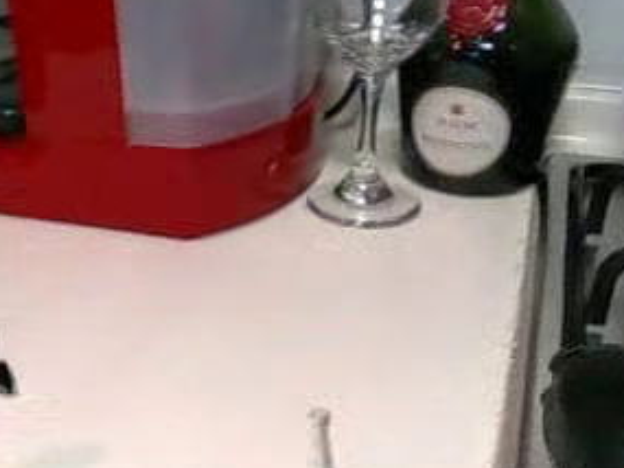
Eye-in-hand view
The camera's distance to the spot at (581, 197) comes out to 19.9 inches.
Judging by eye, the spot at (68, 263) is 17.6 inches from the camera.
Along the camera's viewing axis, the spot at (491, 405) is 13.7 inches out.
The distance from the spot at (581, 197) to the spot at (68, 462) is 12.7 inches.
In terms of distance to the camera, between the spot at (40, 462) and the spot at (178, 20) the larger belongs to the spot at (178, 20).
